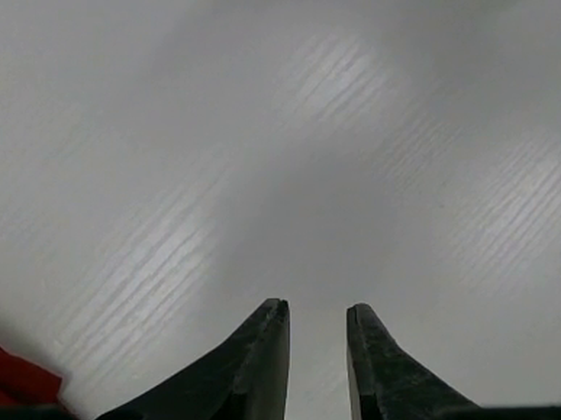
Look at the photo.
* **pixel (551, 228) camera depth:** 10.9 inches
* **depth reading for pixel (48, 135):** 10.4 inches
* **pixel (502, 118) z distance from camera:** 10.9 inches
* **pixel (106, 329) depth value:** 10.4 inches
* **range to pixel (200, 107):** 10.6 inches
* **distance between pixel (200, 107) and pixel (106, 329):** 4.3 inches
* **pixel (135, 384) camera range:** 10.4 inches
